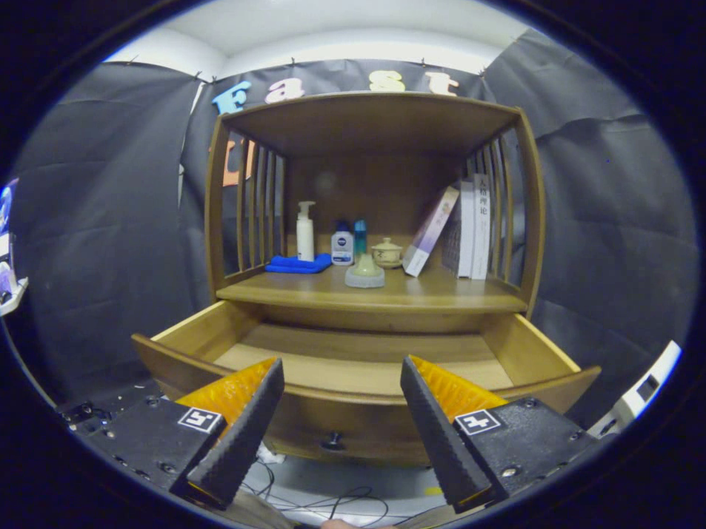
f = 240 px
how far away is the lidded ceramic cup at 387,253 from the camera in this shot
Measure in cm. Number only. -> 59.2
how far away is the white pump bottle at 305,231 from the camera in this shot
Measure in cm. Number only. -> 61.2
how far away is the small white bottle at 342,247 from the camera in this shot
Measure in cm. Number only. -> 65.0
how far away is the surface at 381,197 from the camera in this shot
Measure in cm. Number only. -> 64.0
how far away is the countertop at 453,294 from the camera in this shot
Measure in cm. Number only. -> 38.2
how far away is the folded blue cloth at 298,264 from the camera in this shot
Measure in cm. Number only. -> 55.5
